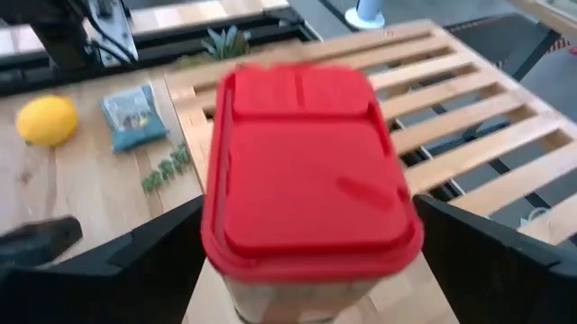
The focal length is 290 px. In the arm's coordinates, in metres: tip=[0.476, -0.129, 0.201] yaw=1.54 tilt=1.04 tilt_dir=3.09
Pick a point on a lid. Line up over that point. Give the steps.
Lid: at (311, 193)
Going straight down, the gripper lands at: (315, 209)
Gap right in the image ≈ -0.007 m
Gap up in the image ≈ -0.019 m, ignoring height (the point only appears above the landing spot because of the viewpoint)
Image right, in the arm's axes = (cos(yaw), sin(yaw)) = (cos(1.54), sin(1.54)) = (0.031, 1.000)
Image up, in the arm's axes = (-sin(yaw), cos(yaw)) = (-1.000, 0.031)
Move = gap right * image right + gap up * image up = -0.007 * (0.031, 1.000) + (-0.019) * (-1.000, 0.031) = (0.019, -0.008) m
New position = tip + move = (0.476, -0.129) + (0.019, -0.008) = (0.495, -0.137) m
Length of the move = sqrt(0.019^2 + (-0.008)^2) = 0.021 m
Lined up before moving (within 0.02 m)? 0.021 >= 0.02, so no
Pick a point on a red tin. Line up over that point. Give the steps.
Red tin: at (306, 171)
Going straight down, the gripper lands at: (315, 209)
Gap right in the image ≈ -0.008 m
Gap up in the image ≈ -0.013 m, ignoring height (the point only appears above the landing spot because of the viewpoint)
Image right, in the arm's axes = (cos(yaw), sin(yaw)) = (cos(1.54), sin(1.54)) = (0.031, 1.000)
Image up, in the arm's axes = (-sin(yaw), cos(yaw)) = (-1.000, 0.031)
Move = gap right * image right + gap up * image up = -0.008 * (0.031, 1.000) + (-0.013) * (-1.000, 0.031) = (0.013, -0.008) m
New position = tip + move = (0.476, -0.129) + (0.013, -0.008) = (0.489, -0.137) m
Length of the move = sqrt(0.013^2 + (-0.008)^2) = 0.015 m
Lined up before moving (within 0.02 m)? 0.015 < 0.02, so yes
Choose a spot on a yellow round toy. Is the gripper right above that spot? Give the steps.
Yellow round toy: at (45, 119)
Going straight down, the gripper lands at: (315, 209)
Gap right in the image ≈ -0.287 m
Gap up in the image ≈ 0.193 m
Image right, in the arm's axes = (cos(yaw), sin(yaw)) = (cos(1.54), sin(1.54)) = (0.031, 1.000)
Image up, in the arm's axes = (-sin(yaw), cos(yaw)) = (-1.000, 0.031)
Move = gap right * image right + gap up * image up = -0.287 * (0.031, 1.000) + 0.193 * (-1.000, 0.031) = (-0.202, -0.281) m
New position = tip + move = (0.476, -0.129) + (-0.202, -0.281) = (0.274, -0.410) m
Length of the move = sqrt((-0.202)^2 + (-0.281)^2) = 0.346 m
Lined up (within 0.02 m)? 0.346 >= 0.02, so no
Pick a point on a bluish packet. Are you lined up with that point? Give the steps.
Bluish packet: at (133, 115)
Going straight down, the gripper lands at: (315, 209)
Gap right in the image ≈ -0.203 m
Gap up in the image ≈ 0.227 m
Image right, in the arm's axes = (cos(yaw), sin(yaw)) = (cos(1.54), sin(1.54)) = (0.031, 1.000)
Image up, in the arm's axes = (-sin(yaw), cos(yaw)) = (-1.000, 0.031)
Move = gap right * image right + gap up * image up = -0.203 * (0.031, 1.000) + 0.227 * (-1.000, 0.031) = (-0.233, -0.196) m
New position = tip + move = (0.476, -0.129) + (-0.233, -0.196) = (0.243, -0.325) m
Length of the move = sqrt((-0.233)^2 + (-0.196)^2) = 0.304 m
Lined up (within 0.02 m)? 0.304 >= 0.02, so no
